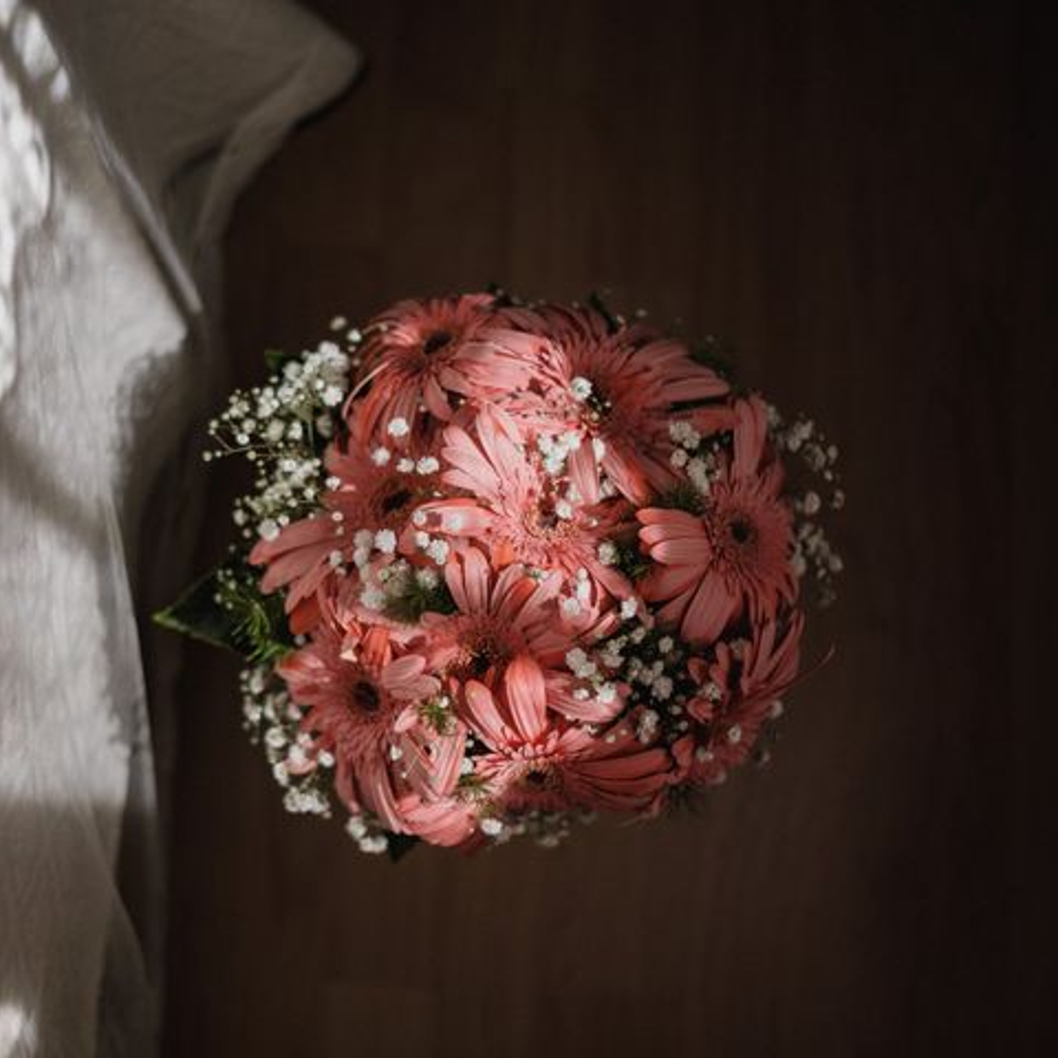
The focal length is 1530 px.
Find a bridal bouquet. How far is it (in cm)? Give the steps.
Position in the image: (510, 571)
Endpoints: (159, 618), (840, 499)
Apparent size = sqrt((840 - 159)^2 + (618 - 499)^2) = 691 px
True size ≈ 27.9 cm
Depth = focal length * true size / apparent size = 1530 * 27.9 / 691 = 61.8 cm
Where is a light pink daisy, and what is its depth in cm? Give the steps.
Position in the image: (724, 543)
Endpoints: (688, 640), (763, 406)
Apparent size = sqrt((763 - 688)^2 + (640 - 406)^2) = 246 px
True size ≈ 9.7 cm
Depth = focal length * true size / apparent size = 1530 * 9.7 / 246 = 60.3 cm
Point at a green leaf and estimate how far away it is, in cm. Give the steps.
Position in the image: (232, 613)
Endpoints: (177, 600), (289, 633)
Apparent size = sqrt((289 - 177)^2 + (633 - 600)^2) = 117 px
True size ≈ 5.6 cm
Depth = focal length * true size / apparent size = 1530 * 5.6 / 117 = 73.2 cm
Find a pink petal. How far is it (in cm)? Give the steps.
Position in the image: (525, 697)
Endpoints: (521, 655), (530, 741)
Apparent size = sqrt((530 - 521)^2 + (741 - 655)^2) = 86 px
True size ≈ 3.2 cm
Depth = focal length * true size / apparent size = 1530 * 3.2 / 86 = 56.9 cm
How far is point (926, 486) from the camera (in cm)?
95.3
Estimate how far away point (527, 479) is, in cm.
59.5
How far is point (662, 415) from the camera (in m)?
0.63
